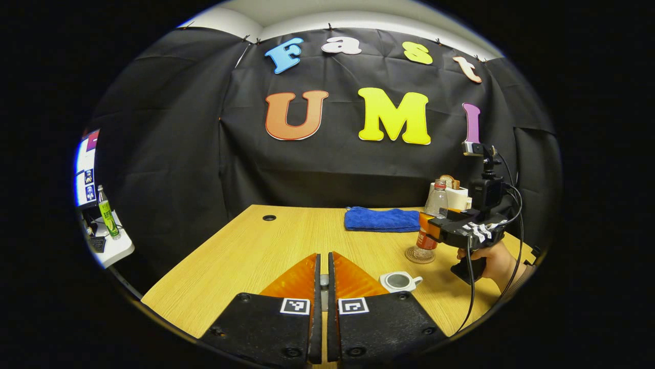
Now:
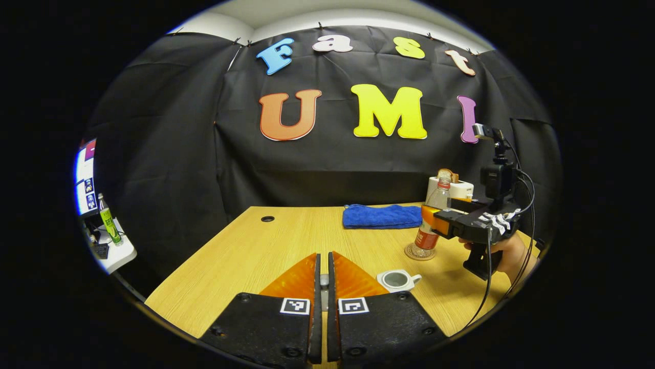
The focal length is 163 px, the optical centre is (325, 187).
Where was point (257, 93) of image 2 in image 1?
[264, 91]
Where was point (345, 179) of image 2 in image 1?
[348, 181]
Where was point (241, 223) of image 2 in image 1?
[242, 221]
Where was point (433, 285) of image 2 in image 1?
[431, 287]
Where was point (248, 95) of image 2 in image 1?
[255, 93]
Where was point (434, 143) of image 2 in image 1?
[437, 149]
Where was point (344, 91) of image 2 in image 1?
[351, 94]
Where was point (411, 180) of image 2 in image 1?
[413, 185]
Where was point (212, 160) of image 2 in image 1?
[215, 156]
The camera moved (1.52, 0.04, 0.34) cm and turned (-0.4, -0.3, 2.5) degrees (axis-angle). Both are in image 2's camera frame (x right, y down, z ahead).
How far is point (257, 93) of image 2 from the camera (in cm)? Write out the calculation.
Same point in image 1: (264, 91)
Lens distortion: too large to triangulate
Depth by eye ≈ 65.1 cm
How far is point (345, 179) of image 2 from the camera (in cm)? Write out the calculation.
Same point in image 1: (348, 181)
Lens distortion: small
With the camera's turn undone = (348, 181) rotated by (0.4, 0.3, -2.5) degrees = (349, 179)
Parallax in x = 349 − 345 = 4 px, too small to triangulate
Depth by eye ≈ 68.8 cm
